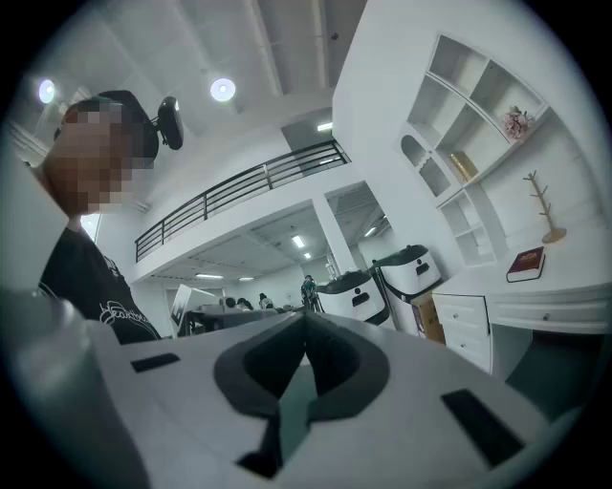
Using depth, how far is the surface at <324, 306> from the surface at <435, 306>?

0.86 m.

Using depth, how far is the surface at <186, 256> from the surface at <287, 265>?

3.91 m.

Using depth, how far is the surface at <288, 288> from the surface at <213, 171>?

4.93 m.

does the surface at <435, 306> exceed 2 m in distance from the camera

No.

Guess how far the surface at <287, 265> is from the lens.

5.96 m.

